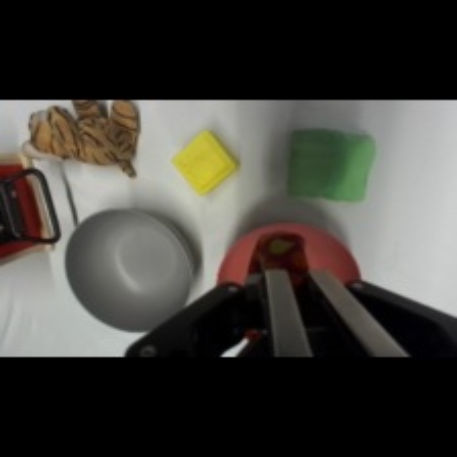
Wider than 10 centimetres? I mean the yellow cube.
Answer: No.
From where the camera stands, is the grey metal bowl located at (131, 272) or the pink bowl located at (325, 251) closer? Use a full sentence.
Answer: Between the pink bowl located at (325, 251) and the grey metal bowl located at (131, 272), the nearer to the camera turns out to be the pink bowl.
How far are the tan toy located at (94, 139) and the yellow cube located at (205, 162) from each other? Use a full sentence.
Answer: The tan toy located at (94, 139) and the yellow cube located at (205, 162) sit about 11.9 centimetres from each other.
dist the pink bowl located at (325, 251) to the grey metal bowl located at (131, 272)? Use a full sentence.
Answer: The estimated distance from the grey metal bowl located at (131, 272) to the pink bowl located at (325, 251) is 28.5 centimetres.
